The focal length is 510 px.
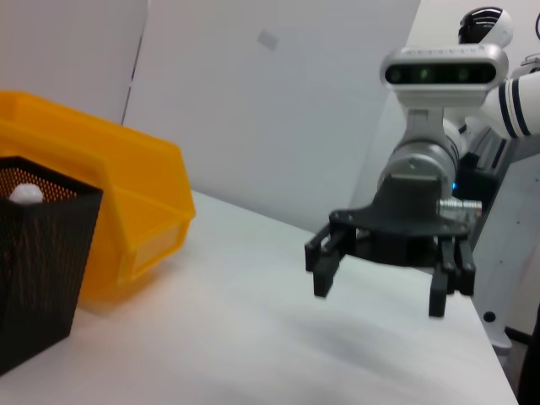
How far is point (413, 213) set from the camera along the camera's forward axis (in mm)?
367

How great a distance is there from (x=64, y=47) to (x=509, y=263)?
176.9 cm

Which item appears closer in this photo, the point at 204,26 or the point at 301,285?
the point at 301,285

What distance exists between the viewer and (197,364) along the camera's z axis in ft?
1.232

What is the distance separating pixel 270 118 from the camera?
820 mm

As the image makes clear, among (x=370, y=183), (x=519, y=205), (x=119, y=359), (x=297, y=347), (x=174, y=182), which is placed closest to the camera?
(x=119, y=359)

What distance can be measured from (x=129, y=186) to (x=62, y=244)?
0.206m

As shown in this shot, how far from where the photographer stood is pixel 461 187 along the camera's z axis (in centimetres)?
188.7

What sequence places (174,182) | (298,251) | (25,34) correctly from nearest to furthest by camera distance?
1. (174,182)
2. (25,34)
3. (298,251)

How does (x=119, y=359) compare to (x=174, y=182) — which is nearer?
(x=119, y=359)

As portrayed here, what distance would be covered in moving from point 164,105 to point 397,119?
5.669ft

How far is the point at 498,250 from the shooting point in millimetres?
1915

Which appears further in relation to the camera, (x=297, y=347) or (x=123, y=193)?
(x=123, y=193)

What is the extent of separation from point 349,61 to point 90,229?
56.2 centimetres

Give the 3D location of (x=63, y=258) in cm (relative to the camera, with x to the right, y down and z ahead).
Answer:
(-12.4, 3.3, 32.0)

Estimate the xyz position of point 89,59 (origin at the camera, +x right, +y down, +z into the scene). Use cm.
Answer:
(-23.9, -19.9, 71.1)

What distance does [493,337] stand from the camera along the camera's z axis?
6.570 ft

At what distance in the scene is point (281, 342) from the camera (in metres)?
0.441

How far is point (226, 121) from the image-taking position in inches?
32.69

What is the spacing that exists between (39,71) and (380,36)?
47.7cm

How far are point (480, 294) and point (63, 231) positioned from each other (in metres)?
1.943

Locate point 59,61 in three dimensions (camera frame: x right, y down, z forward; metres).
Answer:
(-0.256, -0.180, 0.650)

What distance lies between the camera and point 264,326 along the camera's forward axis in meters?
0.460
